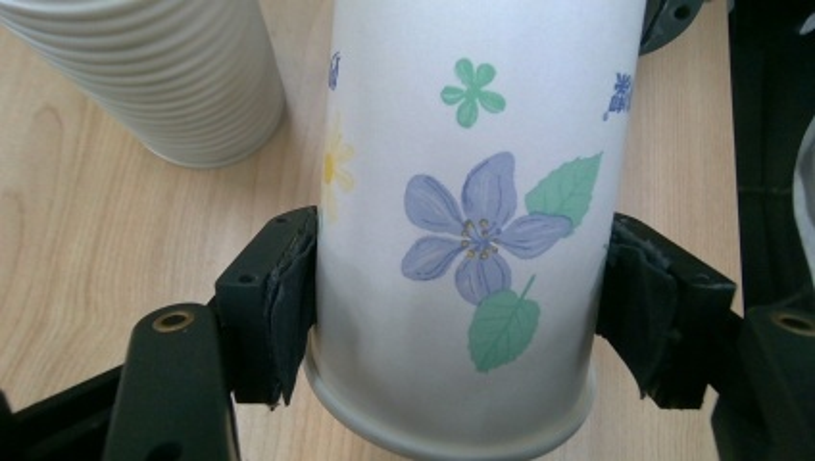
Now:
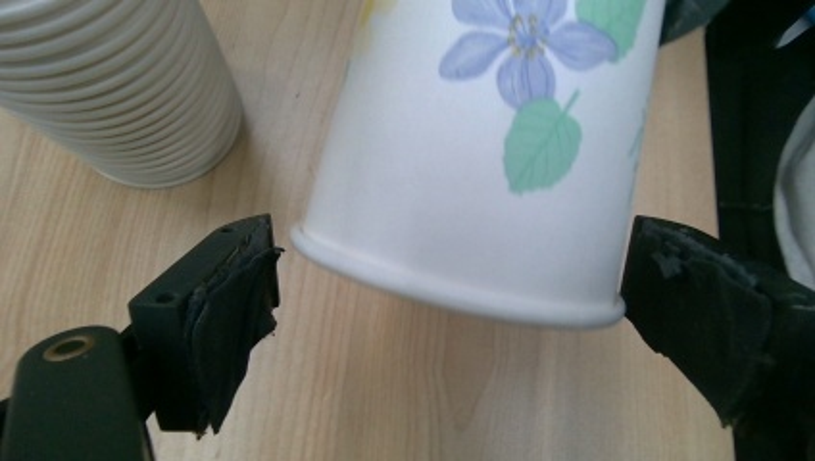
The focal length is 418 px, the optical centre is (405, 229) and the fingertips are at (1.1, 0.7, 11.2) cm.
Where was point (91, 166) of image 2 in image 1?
[145, 145]
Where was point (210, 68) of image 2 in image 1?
[260, 61]
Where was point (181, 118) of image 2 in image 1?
[231, 105]
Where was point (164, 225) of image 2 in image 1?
[214, 203]
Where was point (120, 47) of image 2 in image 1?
[181, 42]
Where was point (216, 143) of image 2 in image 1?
[261, 127]
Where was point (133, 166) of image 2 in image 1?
[184, 146]
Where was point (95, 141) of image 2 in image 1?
[150, 121]
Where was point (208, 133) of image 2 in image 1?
[255, 119]
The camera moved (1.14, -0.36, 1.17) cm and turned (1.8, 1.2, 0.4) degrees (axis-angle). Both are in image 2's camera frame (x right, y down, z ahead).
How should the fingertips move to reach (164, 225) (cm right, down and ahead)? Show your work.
In image 1: (214, 203)
Lens distortion: small
With the camera's turn undone = (214, 203) rotated by (-1.8, -1.2, -0.4) degrees = (203, 217)
Parallax in x = 203 - 164 = 39 px
Pixels from centre = 203 - 405 = -202 px
Depth = (focal length * move right - pixels from centre * move ahead) / parallax = (418 * 1.14 - (-202) * 1.17) / 39 = (476.52 - (-236.34)) / 39 = 712.86 / 39 = 18.3 cm
Right of the camera ~ -10.7 cm
Down from the camera ~ -0.2 cm
From the fingertips = (right, down, depth) - fingertips = (-10.7, -0.2, 18.3) - (1.1, 0.7, 11.2) = (-11.8, -0.9, 7.1) cm
If I closed now, would that point be between the fingertips? no
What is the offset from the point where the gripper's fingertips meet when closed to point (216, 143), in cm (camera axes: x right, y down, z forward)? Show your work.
In image 1: (261, 127)
Lens distortion: small
With the camera's turn undone = (261, 127) rotated by (-1.8, -1.2, -0.4) degrees = (252, 141)
Parallax in x = 252 - 216 = 36 px
Pixels from centre = 252 - 405 = -153 px
Depth = (focal length * move right - pixels from centre * move ahead) / parallax = (418 * 1.14 - (-153) * 1.17) / 36 = (476.52 - (-179.01)) / 36 = 655.53 / 36 = 18.2 cm
Right of the camera = (x - centre x) * depth / focal length = (216 - 405) * 18.2 / 418 = -8.2 cm
Down from the camera = (y - centre y) * depth / focal length = (143 - 229) * 18.2 / 418 = -3.7 cm
From the fingertips = (right, down, depth) - fingertips = (-8.2, -3.7, 18.2) - (1.1, 0.7, 11.2) = (-9.3, -4.4, 7.0) cm
If I closed now, would that point be between the fingertips? no
